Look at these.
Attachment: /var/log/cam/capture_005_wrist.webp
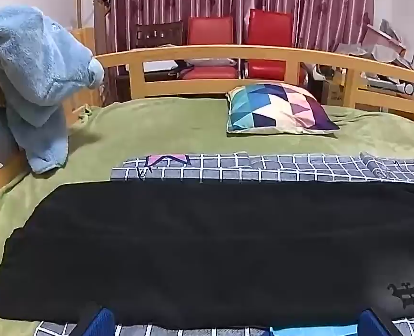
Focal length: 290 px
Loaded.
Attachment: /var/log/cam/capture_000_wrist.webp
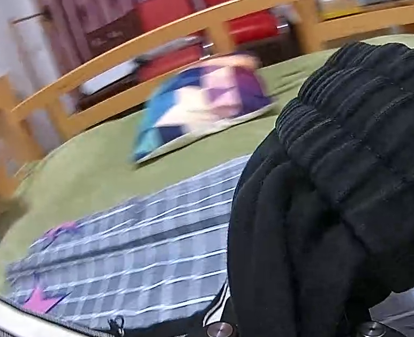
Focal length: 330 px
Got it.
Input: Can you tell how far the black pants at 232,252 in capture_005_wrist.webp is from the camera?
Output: 0.434 meters
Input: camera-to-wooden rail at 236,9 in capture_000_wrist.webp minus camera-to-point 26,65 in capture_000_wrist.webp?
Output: -1.121 meters
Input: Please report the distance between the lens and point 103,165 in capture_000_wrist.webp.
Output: 0.902 meters
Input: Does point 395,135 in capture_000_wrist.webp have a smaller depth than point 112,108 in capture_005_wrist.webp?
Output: yes
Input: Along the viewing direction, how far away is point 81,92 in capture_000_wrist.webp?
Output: 1.976 meters
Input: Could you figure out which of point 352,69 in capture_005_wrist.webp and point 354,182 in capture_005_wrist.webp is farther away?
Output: point 352,69 in capture_005_wrist.webp
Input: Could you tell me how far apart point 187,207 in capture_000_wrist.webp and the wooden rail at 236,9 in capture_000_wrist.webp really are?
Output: 0.669 meters
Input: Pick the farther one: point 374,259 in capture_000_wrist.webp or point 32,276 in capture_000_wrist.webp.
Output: point 32,276 in capture_000_wrist.webp
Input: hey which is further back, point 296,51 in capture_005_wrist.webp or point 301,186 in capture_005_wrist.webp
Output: point 296,51 in capture_005_wrist.webp
